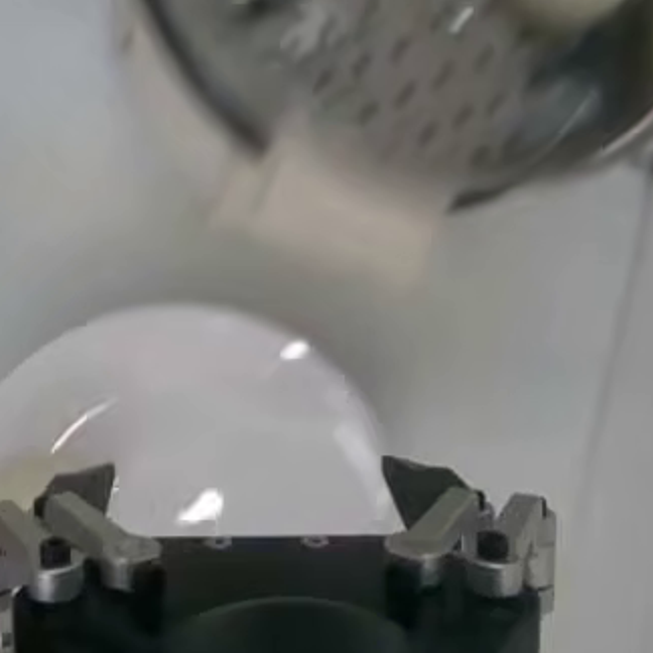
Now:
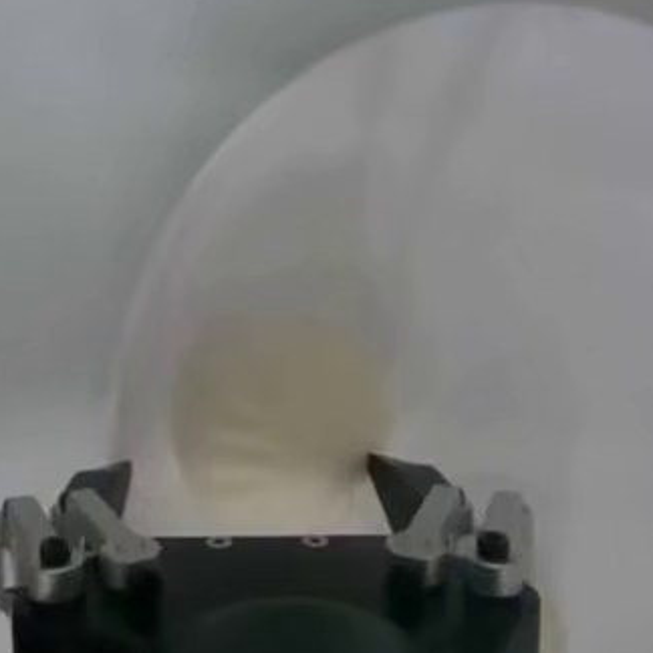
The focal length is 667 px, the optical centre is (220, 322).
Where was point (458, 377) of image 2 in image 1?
[152, 502]
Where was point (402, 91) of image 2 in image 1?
[131, 341]
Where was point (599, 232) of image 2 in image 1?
[244, 427]
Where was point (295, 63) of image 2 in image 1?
[80, 309]
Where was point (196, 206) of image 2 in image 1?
[3, 391]
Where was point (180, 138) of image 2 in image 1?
[5, 343]
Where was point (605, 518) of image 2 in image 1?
hidden
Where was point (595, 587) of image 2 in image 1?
hidden
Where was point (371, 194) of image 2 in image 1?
[111, 392]
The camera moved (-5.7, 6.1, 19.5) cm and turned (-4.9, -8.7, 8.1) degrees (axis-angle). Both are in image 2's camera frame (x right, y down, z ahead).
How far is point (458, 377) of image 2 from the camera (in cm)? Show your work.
Match in image 1: (152, 502)
Lens distortion: small
With the camera's turn undone = (152, 502) rotated by (4.9, 8.7, -8.1) degrees = (275, 442)
Disparity in x = 275 - 458 = -183 px
Pixels from centre = 275 - 220 = 55 px
Depth = (focal length × move right - pixels from centre × move ahead) / disparity = (667 × (-5.7) - 55 × 19.5) / (-183) = (-3801.9 - 1072.5) / (-183) = -4874.4 / (-183) = 26.6 cm
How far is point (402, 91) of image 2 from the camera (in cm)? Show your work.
Match in image 1: (131, 341)
Lens distortion: small
With the camera's turn undone = (131, 341) rotated by (4.9, 8.7, -8.1) degrees = (232, 289)
Disparity in y = 289 - 91 = 198 px
Pixels from centre = 289 - 322 = -33 px
Depth = (focal length × move down - pixels from centre × move ahead) / disparity = (667 × 6.1 - (-33) × 19.5) / 198 = (4068.7 - (-643.5)) / 198 = 4712.2 / 198 = 23.8 cm
